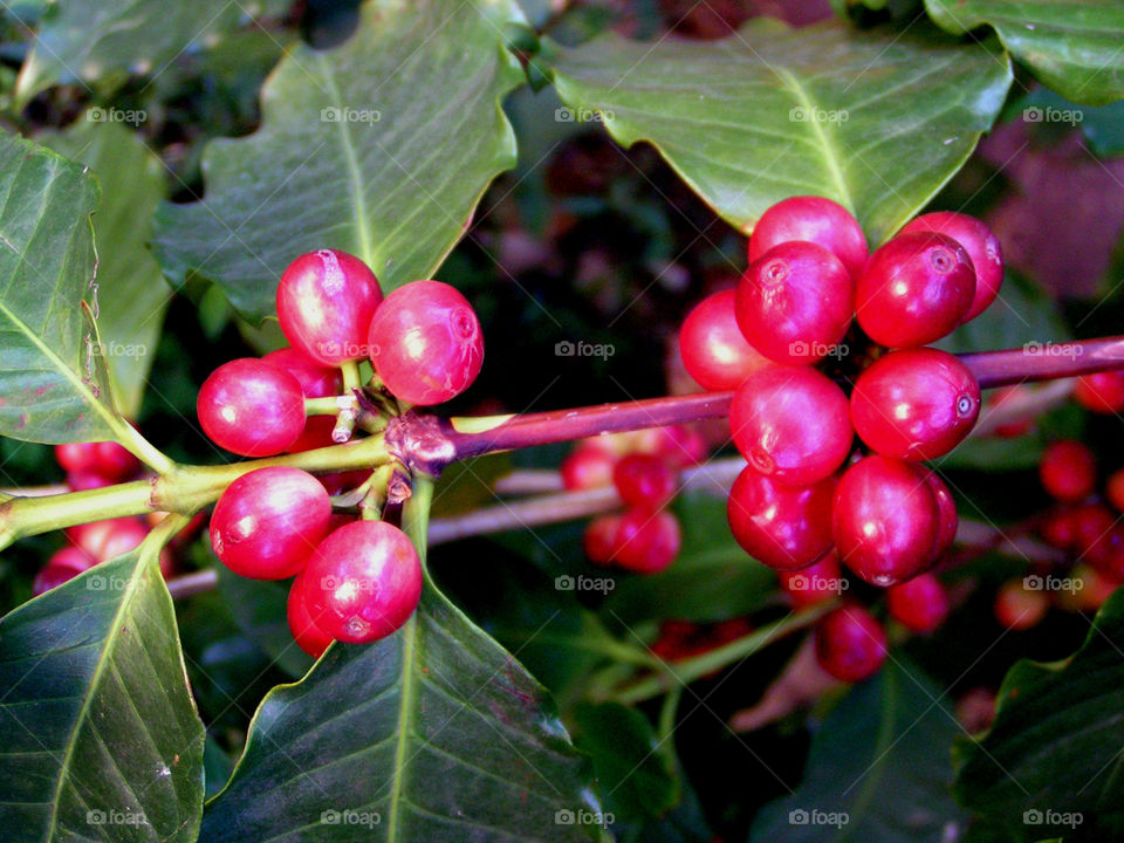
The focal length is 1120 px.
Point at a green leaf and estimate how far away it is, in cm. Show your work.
Pixel: (795, 114)
Edges: (563, 100), (992, 121)
Size in pixels = sqrt((992 - 563)^2 + (121 - 100)^2) = 430 px
Real size: about 5.7 cm
Distance = focal length * real size / size in pixels = 1120 * 5.7 / 430 = 14.8 cm
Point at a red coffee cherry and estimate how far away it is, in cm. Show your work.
Pixel: (885, 520)
Edges: (877, 454), (892, 584)
Size in pixels = sqrt((892 - 877)^2 + (584 - 454)^2) = 131 px
Real size: about 1.4 cm
Distance = focal length * real size / size in pixels = 1120 * 1.4 / 131 = 12.0 cm
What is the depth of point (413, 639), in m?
0.14
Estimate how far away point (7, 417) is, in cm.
12.7
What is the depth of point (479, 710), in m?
0.13
